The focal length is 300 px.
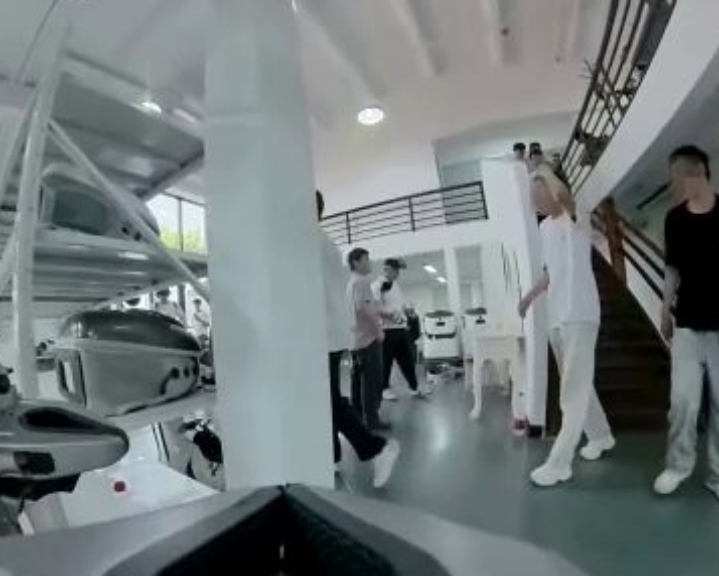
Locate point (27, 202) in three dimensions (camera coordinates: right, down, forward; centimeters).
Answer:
(-59.4, -19.8, 36.4)

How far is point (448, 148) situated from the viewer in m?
5.726

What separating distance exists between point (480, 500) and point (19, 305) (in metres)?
1.868

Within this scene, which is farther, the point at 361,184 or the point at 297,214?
the point at 361,184

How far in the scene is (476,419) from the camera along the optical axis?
246.3 cm

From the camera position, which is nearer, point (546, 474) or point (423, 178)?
point (546, 474)

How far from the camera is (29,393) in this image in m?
0.314

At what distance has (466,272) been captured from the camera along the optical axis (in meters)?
5.297

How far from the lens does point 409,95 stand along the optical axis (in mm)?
5683

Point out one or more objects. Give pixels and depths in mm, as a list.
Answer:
- white column [266,238]: 689 mm

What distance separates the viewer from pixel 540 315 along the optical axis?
2086 mm

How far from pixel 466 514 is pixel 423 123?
6.087 meters

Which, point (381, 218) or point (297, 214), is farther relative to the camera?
point (381, 218)

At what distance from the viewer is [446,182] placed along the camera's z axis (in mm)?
5755

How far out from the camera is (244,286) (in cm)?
69.5

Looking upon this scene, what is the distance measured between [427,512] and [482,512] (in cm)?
25.9

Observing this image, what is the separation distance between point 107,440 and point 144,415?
0.539 meters

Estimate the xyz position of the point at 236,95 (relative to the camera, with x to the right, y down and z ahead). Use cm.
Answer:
(-30.9, -54.4, 75.1)
